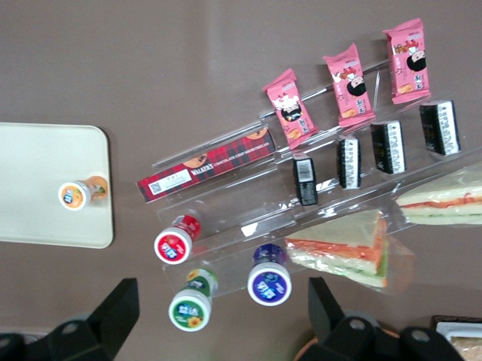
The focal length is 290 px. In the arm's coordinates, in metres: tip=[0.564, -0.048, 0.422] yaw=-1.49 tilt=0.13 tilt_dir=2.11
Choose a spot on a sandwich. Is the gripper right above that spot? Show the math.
Sandwich: at (449, 199)
Going straight down, the gripper lands at: (264, 168)
Error right in the image: about 0.236 m
Error up in the image: about -0.011 m
Image right, in the arm's axes = (cos(yaw), sin(yaw)) = (cos(-1.49), sin(-1.49)) = (0.081, -0.997)
Image up, in the arm's axes = (-sin(yaw), cos(yaw)) = (0.997, 0.081)
Move = error right * image right + error up * image up = 0.236 * (0.081, -0.997) + (-0.011) * (0.997, 0.081) = (0.008, -0.236) m
Target = tip + move = (0.564, -0.048) + (0.008, -0.236) = (0.572, -0.284) m
Length of the move = sqrt(0.008^2 + (-0.236)^2) = 0.236 m
Lined up (within 0.02 m)? 0.236 >= 0.02, so no
